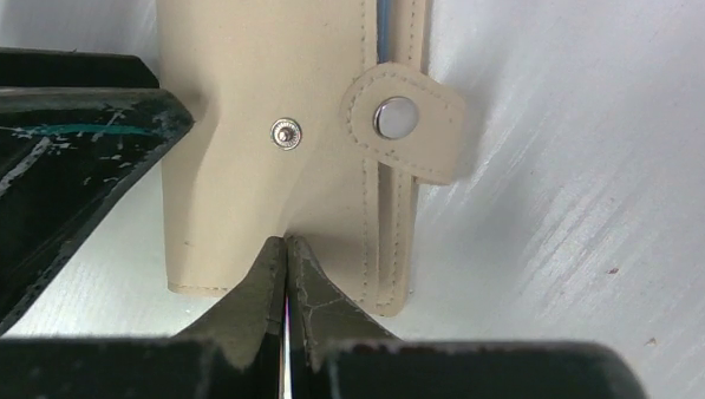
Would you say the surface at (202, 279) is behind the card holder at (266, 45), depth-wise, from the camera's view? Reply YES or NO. YES.
